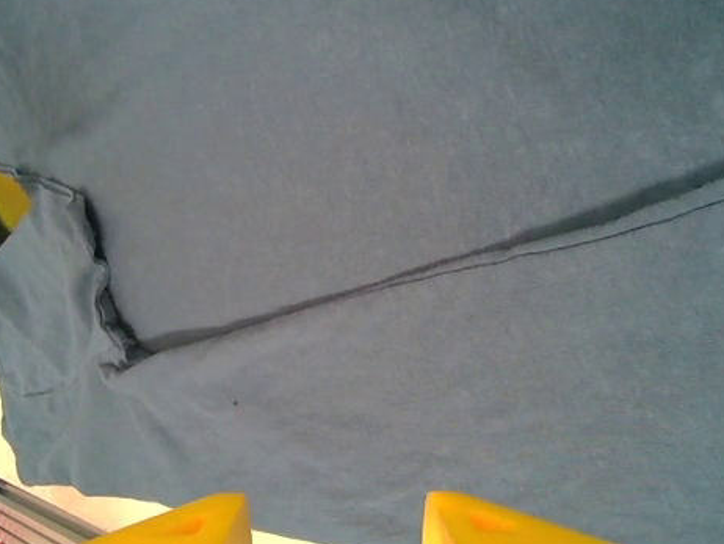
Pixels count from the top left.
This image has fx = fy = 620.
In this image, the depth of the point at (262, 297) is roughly 26.0cm.
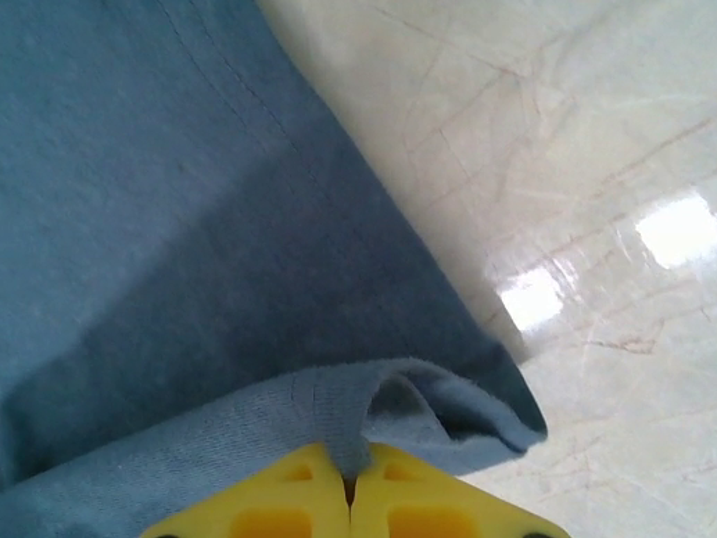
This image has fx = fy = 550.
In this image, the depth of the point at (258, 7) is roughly 11.2cm.
